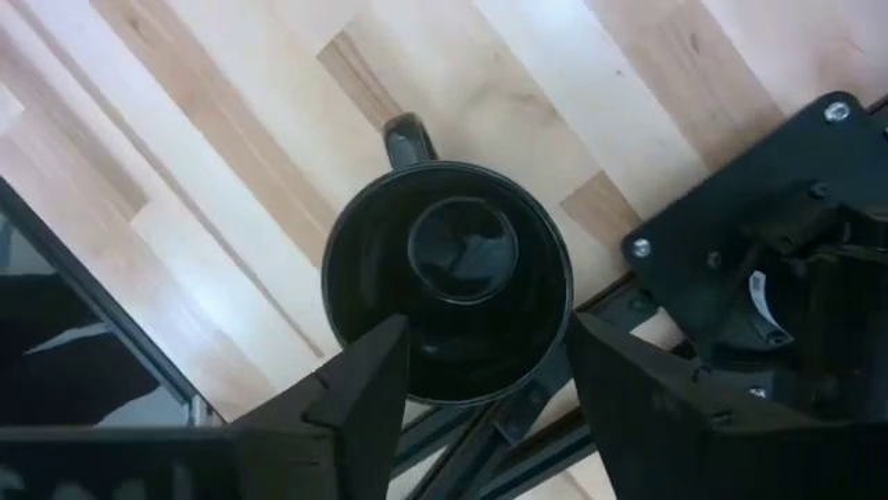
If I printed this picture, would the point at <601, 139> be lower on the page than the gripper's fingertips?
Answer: no
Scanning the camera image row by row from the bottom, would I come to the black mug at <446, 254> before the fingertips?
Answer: no
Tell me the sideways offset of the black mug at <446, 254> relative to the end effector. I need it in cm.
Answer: left by 1.0 centimeters
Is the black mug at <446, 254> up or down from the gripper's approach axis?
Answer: down
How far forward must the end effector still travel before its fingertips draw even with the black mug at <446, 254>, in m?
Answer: about 0.147 meters
